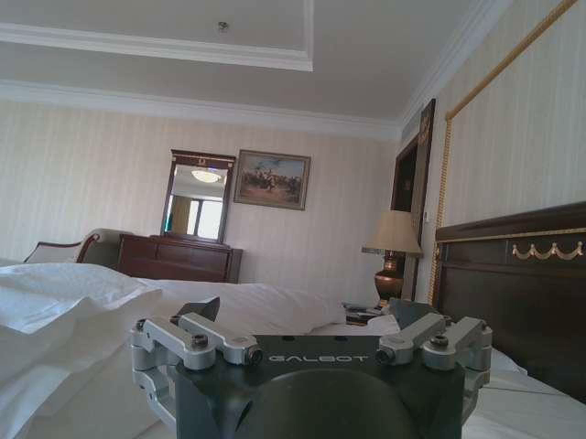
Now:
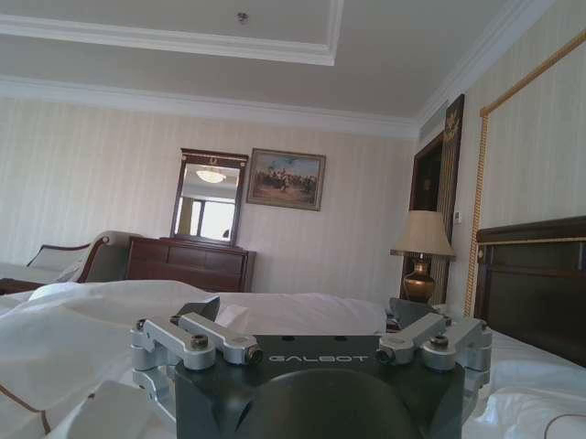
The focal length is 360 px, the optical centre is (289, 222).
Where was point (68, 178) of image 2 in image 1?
[63, 178]
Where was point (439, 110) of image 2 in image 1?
[416, 113]
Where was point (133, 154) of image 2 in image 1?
[125, 155]
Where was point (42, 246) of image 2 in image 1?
[38, 243]
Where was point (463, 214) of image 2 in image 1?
[430, 214]
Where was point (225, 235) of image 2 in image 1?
[213, 233]
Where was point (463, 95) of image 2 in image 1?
[434, 100]
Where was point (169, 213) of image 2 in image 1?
[160, 212]
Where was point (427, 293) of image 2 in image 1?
[396, 289]
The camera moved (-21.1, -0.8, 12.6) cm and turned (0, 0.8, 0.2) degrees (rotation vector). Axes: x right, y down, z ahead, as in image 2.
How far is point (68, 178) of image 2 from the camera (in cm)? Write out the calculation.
Same point in image 1: (63, 178)
Lens distortion: small
With the camera's turn undone = (63, 178) rotated by (0, -0.8, -0.2) degrees = (56, 178)
Disparity in x = 56 - 68 = -12 px
Pixels from centre = 56 - 289 = -233 px
Depth = (focal length * move right - pixels from centre * move ahead) / disparity = (360 * (-21.1) - (-233) * 12.6) / (-12) = (-7596 - (-2935.8)) / (-12) = -4660.2 / (-12) = 388.3 cm
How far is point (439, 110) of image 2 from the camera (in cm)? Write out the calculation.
Same point in image 1: (416, 113)
Lens distortion: small
With the camera's turn undone = (416, 113) rotated by (0, -0.8, -0.2) degrees = (410, 113)
Disparity in x = 410 - 439 = -29 px
Pixels from centre = 410 - 289 = 121 px
Depth = (focal length * move right - pixels from centre * move ahead) / disparity = (360 * (-21.1) - 121 * 12.6) / (-29) = (-7596 - 1524.6) / (-29) = -9120.6 / (-29) = 314.5 cm
